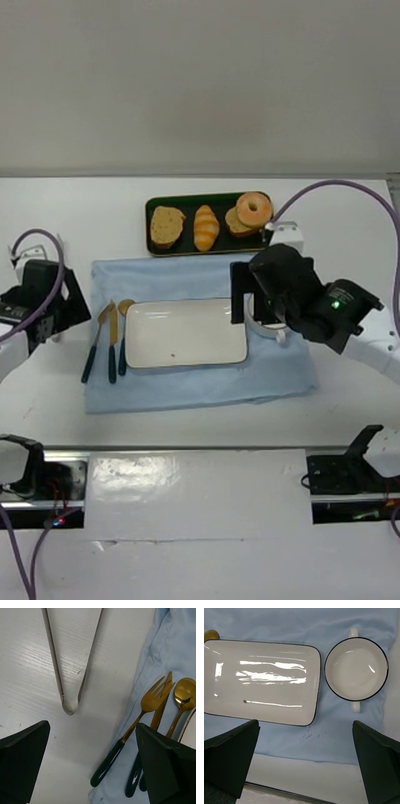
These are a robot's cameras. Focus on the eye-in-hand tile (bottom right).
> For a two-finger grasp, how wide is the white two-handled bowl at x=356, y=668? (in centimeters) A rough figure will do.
The width across the white two-handled bowl at x=356, y=668 works out to 11 centimetres.
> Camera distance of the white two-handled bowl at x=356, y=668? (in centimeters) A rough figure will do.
The white two-handled bowl at x=356, y=668 lies at roughly 31 centimetres from the camera.
